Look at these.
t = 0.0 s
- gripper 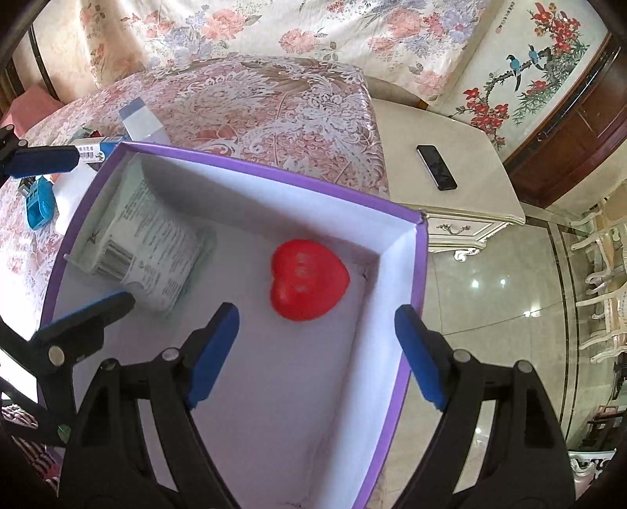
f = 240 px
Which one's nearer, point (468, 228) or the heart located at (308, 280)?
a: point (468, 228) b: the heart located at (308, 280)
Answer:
b
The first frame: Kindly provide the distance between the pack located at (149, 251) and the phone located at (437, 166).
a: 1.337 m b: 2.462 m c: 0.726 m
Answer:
c
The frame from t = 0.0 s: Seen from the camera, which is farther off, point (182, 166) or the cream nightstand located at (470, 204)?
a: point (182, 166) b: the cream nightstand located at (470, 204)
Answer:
b
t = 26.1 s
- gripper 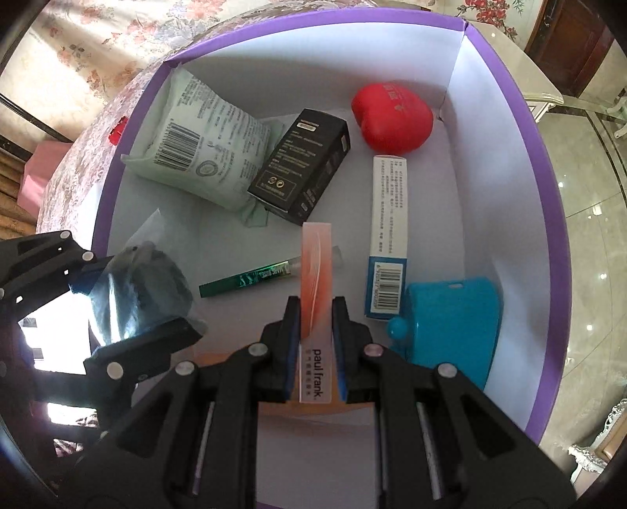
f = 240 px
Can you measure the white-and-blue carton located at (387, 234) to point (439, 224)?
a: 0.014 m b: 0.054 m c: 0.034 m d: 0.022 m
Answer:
b
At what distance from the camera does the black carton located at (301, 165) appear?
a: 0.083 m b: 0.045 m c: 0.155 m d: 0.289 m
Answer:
c
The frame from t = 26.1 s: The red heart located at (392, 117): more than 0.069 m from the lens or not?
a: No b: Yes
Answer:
b
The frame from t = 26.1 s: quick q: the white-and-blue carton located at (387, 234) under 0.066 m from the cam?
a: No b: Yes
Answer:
a
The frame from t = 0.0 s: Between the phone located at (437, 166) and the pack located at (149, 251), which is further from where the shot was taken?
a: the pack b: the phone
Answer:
b
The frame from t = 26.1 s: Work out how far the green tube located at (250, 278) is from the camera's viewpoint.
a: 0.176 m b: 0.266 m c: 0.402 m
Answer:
a
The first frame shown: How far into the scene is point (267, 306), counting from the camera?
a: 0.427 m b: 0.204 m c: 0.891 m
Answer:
b
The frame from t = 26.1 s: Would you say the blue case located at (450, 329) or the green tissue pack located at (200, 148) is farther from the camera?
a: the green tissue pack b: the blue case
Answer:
a
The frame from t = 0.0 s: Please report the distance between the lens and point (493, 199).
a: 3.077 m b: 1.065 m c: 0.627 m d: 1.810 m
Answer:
c
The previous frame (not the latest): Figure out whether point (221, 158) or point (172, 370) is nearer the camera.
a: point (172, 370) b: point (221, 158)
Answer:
a
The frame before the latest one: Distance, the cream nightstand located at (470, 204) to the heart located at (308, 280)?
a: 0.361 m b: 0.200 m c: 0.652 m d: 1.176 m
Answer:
c
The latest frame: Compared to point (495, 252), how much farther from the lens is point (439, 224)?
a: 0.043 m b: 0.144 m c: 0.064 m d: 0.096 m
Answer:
a
